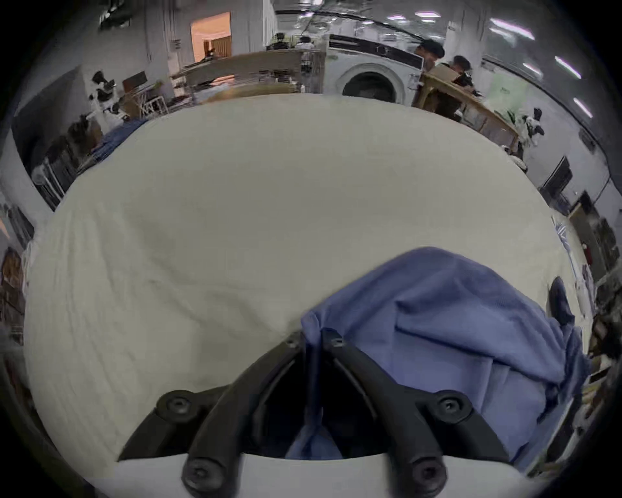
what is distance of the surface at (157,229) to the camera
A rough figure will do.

Approximately 0.15 m.

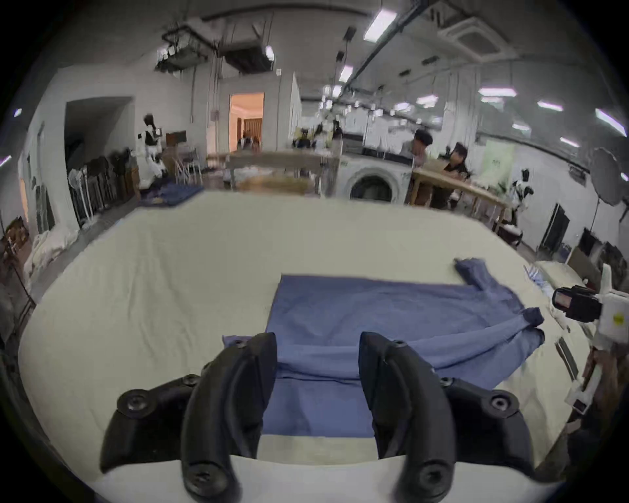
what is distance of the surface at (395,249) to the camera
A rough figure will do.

Approximately 0.50 m.

